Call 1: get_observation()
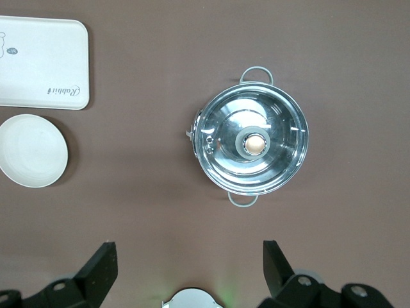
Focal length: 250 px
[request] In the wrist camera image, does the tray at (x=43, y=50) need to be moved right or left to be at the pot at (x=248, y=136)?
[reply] right
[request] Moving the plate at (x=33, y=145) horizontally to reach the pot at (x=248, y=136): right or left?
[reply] right
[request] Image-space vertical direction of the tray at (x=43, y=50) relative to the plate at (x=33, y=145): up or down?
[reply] up
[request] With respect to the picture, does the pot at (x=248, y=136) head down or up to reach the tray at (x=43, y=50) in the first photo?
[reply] up
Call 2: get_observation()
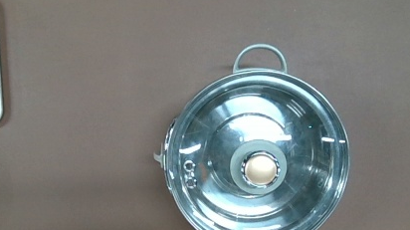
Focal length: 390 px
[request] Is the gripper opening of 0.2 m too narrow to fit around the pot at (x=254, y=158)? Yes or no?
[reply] Yes.
